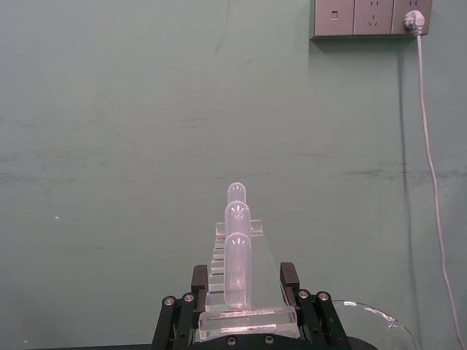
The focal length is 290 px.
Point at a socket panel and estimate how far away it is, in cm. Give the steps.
Position in the image: (370, 17)
Edges: (310, 19), (429, 19)
Span in the image = 429 - 310 = 119 px
Real span ≈ 25.5 cm
Depth = focal length · real span / span in the image = 290 · 25.5 / 119 = 62.1 cm
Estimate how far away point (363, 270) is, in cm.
79.1
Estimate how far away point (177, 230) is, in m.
0.74
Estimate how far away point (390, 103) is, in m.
0.69
